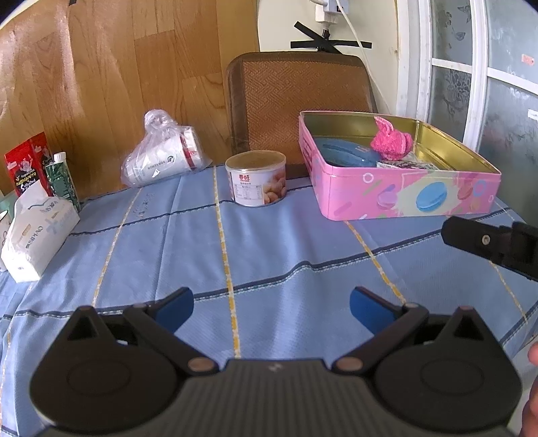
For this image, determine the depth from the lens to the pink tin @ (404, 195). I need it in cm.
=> It's roughly 27.0 centimetres from the lens.
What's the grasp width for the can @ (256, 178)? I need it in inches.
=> Maybe 3.0 inches.
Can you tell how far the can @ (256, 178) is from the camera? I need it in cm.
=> Somewhere near 30.8 centimetres.
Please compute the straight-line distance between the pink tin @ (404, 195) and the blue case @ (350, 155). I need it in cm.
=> Just about 12.4 centimetres.
